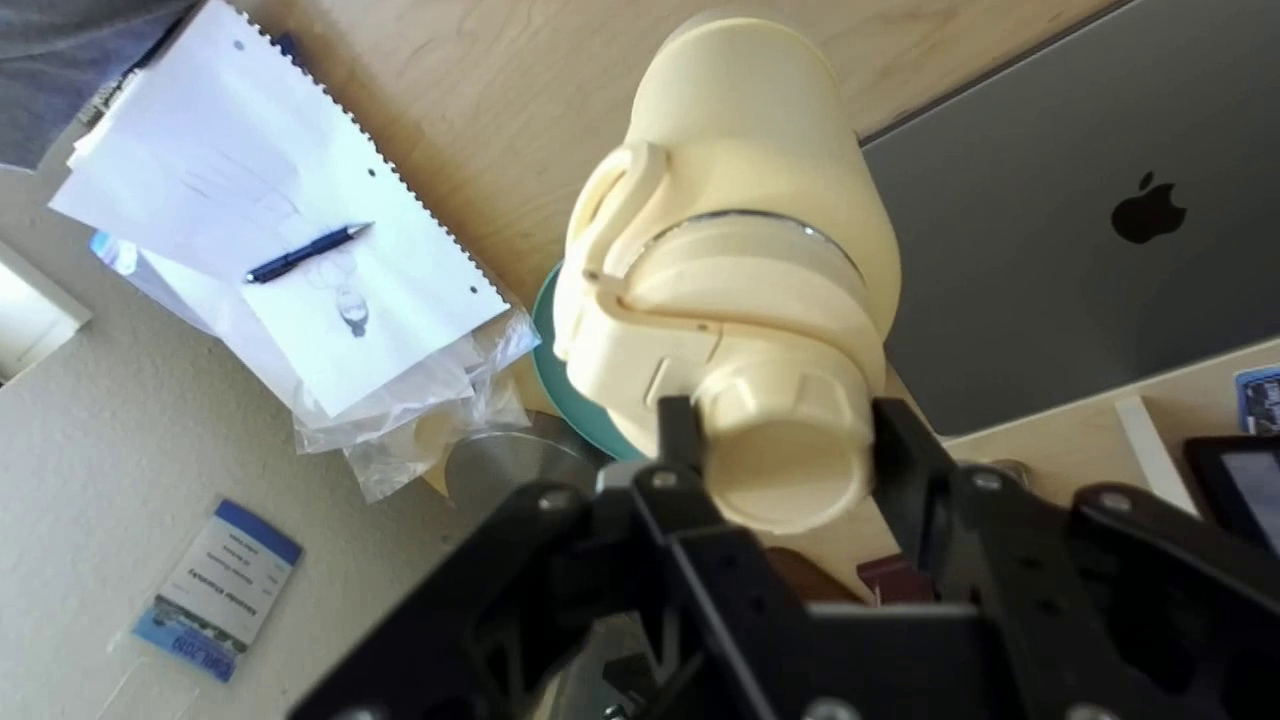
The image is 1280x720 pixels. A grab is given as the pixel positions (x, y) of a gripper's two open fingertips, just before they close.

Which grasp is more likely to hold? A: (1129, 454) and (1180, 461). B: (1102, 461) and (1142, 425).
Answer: A

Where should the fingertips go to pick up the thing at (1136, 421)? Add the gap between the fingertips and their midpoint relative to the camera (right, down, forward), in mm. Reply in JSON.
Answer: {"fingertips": [[1133, 474], [1177, 440]], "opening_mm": 36, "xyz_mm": [328, 62, 474]}

